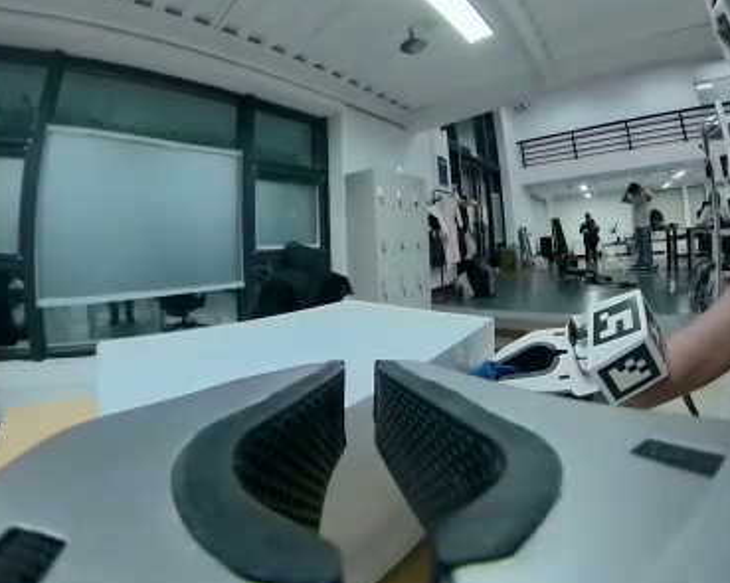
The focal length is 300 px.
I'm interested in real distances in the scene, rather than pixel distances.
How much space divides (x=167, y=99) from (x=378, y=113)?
94.52 inches

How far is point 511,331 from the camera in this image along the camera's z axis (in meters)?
3.095

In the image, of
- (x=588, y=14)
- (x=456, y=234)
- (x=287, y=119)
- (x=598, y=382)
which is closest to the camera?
(x=598, y=382)

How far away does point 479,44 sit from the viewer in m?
2.085

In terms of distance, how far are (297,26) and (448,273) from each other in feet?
11.761

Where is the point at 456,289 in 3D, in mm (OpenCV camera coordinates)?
(1386, -3, 4510)

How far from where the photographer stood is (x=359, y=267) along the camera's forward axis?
3.001 m

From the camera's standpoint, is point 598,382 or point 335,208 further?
point 335,208

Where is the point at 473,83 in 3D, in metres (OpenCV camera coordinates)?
(1.344, -2.428, 2.878)

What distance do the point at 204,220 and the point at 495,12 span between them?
3.098 metres

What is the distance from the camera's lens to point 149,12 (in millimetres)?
1288

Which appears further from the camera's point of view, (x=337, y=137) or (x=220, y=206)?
(x=337, y=137)

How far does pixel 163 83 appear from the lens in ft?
6.137

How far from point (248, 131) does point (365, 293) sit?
198.7cm

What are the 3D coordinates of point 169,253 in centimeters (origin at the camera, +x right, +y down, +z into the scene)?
(-163.0, -24.9, 222.0)

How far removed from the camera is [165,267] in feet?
7.257

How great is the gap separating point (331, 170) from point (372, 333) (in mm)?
3038

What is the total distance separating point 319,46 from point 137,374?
295.3cm

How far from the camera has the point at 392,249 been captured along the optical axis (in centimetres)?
297.5

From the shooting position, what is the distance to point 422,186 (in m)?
3.287

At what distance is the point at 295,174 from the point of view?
9.593 feet

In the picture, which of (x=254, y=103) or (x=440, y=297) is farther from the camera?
(x=440, y=297)

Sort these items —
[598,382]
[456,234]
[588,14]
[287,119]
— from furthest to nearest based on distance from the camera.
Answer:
[456,234]
[287,119]
[588,14]
[598,382]
